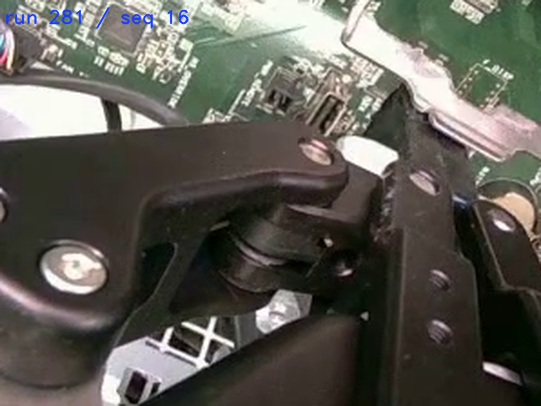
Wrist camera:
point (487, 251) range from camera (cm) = 11.4
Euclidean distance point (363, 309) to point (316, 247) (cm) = 2.2
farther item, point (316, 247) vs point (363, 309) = point (316, 247)
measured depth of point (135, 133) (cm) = 9.8
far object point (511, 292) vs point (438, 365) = point (511, 292)
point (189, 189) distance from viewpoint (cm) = 9.3
